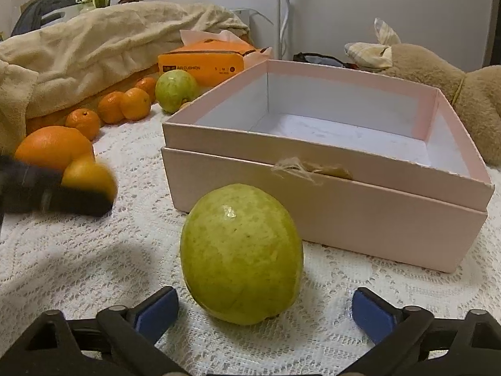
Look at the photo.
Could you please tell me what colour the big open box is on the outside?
The big open box is pale pink on the outside.
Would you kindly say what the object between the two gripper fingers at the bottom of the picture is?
It is a guava.
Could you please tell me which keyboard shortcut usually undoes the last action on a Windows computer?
Ctrl + Z
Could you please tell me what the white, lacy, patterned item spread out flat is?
It is a tablecloth.
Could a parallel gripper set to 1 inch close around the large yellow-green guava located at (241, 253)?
No
